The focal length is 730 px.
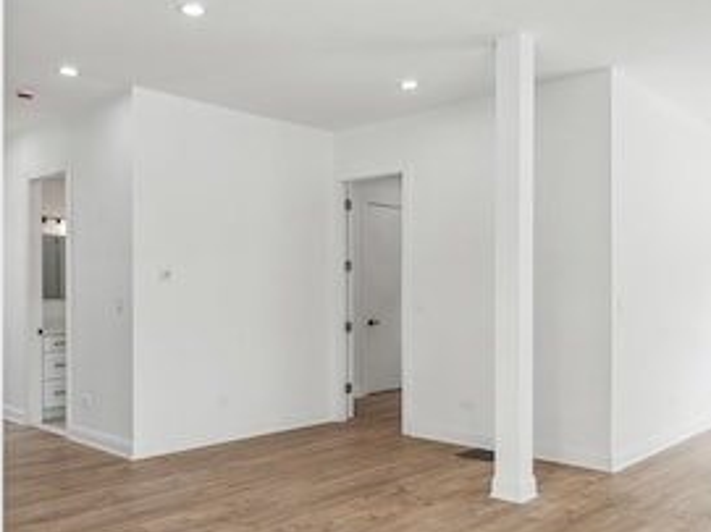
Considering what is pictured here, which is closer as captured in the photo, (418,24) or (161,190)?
(418,24)

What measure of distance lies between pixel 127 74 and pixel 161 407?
8.25ft

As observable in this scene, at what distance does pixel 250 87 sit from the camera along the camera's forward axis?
560cm

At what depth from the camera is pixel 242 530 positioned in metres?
3.89

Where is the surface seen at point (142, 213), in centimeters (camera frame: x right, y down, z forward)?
(-165, -40, 560)

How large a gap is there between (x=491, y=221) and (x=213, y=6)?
291 centimetres

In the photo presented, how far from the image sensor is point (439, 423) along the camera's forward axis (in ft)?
20.4

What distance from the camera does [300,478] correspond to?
4975mm

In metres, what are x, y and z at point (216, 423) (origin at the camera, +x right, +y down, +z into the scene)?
(-1.17, 1.32, 6.04)

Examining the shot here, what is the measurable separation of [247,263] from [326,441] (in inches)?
65.9

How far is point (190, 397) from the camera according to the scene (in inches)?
230

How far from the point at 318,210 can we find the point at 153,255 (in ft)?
6.20

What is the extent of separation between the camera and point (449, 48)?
15.6ft

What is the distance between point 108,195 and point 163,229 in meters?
0.54

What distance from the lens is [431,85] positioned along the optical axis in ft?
18.4

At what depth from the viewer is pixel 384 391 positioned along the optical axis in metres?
8.80

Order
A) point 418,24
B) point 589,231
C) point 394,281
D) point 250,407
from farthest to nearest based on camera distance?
point 394,281, point 250,407, point 589,231, point 418,24

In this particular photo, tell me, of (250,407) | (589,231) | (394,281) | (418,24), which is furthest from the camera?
(394,281)

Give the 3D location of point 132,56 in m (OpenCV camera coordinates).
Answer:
(-1.49, -1.39, 4.85)

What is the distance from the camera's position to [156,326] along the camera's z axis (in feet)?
18.5

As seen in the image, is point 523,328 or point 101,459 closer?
point 523,328

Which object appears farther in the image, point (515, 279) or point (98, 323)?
point (98, 323)

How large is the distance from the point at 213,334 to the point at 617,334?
3148mm
